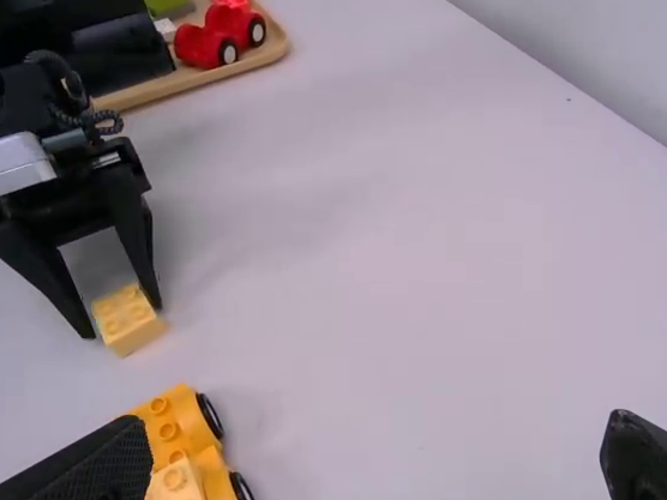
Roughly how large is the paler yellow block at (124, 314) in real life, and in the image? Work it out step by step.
Physical size ≈ 3.8 cm
Edges: (112, 293), (142, 345)
Size in the image = sqrt((142 - 112)^2 + (345 - 293)^2) = 60 px
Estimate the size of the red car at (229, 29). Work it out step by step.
Physical size ≈ 9.1 cm
Edges: (182, 60), (256, 12)
Size in the image = sqrt((256 - 182)^2 + (60 - 12)^2) = 88 px
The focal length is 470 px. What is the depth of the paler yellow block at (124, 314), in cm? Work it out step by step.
Distance = focal length * physical size / size in the image = 470 * 3.8 / 60 = 29.8 cm
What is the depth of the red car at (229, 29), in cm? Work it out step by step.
Distance = focal length * physical size / size in the image = 470 * 9.1 / 88 = 48.6 cm
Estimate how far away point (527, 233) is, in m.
0.34
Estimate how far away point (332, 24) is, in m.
0.53
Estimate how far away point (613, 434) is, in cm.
9.0
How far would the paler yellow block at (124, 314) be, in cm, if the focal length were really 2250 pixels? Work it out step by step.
Distance = focal length * physical size / size in the image = 2250 * 3.8 / 60 = 142.5 cm
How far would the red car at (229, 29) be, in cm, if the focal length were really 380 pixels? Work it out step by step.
Distance = focal length * physical size / size in the image = 380 * 9.1 / 88 = 39.3 cm
